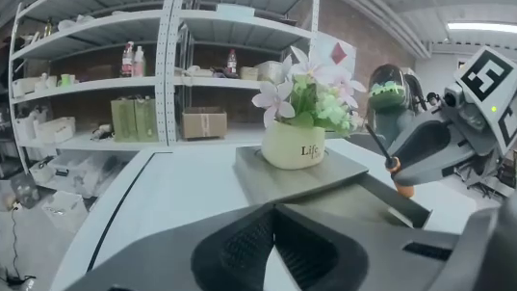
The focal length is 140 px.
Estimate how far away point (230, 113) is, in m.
1.47
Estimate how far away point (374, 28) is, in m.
1.64
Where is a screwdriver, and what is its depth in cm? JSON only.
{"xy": [392, 163], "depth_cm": 15.3}
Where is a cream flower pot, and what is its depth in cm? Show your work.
Pixel: (291, 147)
Opposite edges: (262, 142), (324, 151)
Size in pixels = sqrt((324 - 262)**2 + (151 - 142)**2) = 63 px
Physical size ~ 11.6 cm
Distance from the camera = focal length * physical size / size in pixels = 140 * 11.6 / 63 = 25.8 cm
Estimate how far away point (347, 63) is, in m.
1.08
